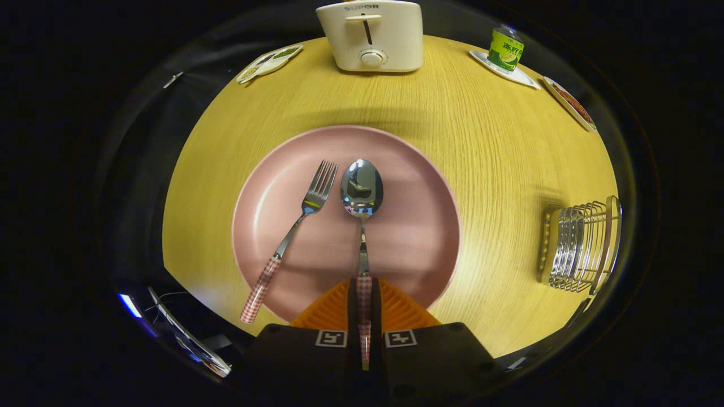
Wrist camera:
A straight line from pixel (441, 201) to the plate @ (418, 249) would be 49 millimeters long.
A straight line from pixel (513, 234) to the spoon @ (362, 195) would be 157 millimeters long.
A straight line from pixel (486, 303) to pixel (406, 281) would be 93 millimeters long.
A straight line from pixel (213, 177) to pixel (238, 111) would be 152 millimeters long.
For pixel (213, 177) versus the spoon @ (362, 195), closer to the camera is the spoon @ (362, 195).
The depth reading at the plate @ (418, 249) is 148 millimeters.
